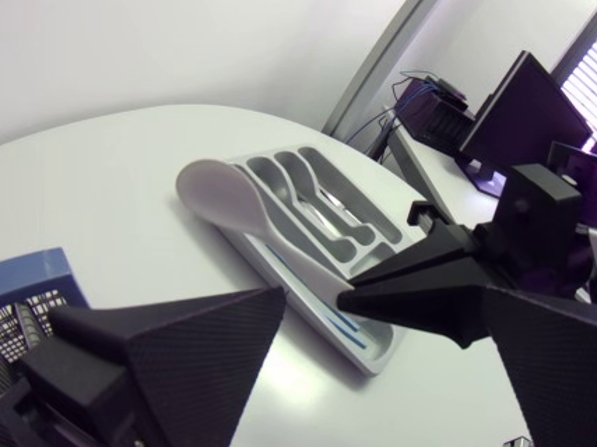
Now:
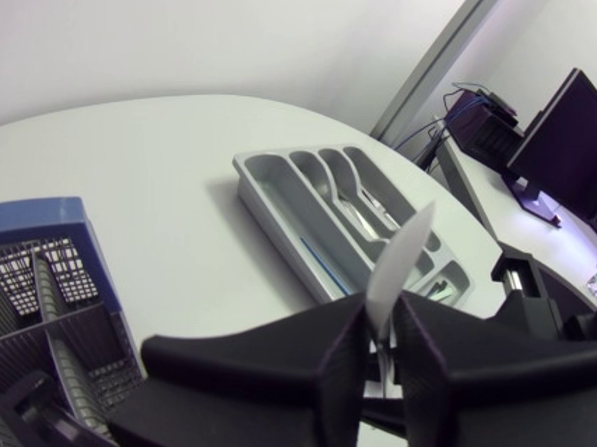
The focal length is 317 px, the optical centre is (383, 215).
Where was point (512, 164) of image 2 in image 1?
[465, 147]
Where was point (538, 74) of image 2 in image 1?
[486, 57]
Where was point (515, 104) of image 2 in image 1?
[464, 88]
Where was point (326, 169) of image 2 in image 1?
[283, 172]
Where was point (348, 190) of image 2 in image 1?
[307, 191]
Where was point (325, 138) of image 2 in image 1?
[279, 141]
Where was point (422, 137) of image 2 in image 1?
[373, 128]
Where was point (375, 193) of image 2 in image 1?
[333, 191]
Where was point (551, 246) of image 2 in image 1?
hidden
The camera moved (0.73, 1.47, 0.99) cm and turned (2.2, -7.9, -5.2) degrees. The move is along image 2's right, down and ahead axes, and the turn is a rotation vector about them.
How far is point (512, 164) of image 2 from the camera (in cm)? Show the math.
In image 1: (465, 147)
Lens distortion: too large to triangulate
Estimated depth ≈ 103.7 cm
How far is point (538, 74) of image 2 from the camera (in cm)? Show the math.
In image 1: (486, 57)
Lens distortion: too large to triangulate
Estimated depth ≈ 170.9 cm
